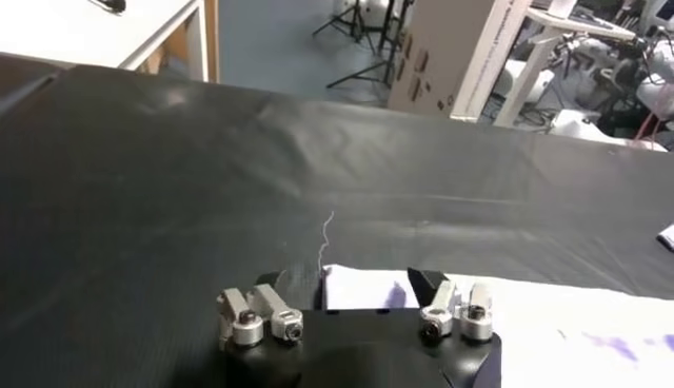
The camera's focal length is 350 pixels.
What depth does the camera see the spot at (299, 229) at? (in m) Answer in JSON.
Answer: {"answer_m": 0.261}
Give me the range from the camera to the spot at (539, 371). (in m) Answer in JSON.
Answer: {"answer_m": 0.207}
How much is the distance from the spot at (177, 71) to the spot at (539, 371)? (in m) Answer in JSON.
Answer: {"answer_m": 2.229}
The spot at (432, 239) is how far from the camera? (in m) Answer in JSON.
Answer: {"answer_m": 0.277}
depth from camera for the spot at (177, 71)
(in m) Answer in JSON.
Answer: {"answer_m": 1.991}
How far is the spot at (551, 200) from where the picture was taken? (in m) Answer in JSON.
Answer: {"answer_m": 0.346}
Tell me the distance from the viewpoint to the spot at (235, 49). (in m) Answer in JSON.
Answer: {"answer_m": 2.487}
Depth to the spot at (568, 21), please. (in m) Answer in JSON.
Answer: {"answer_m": 1.079}
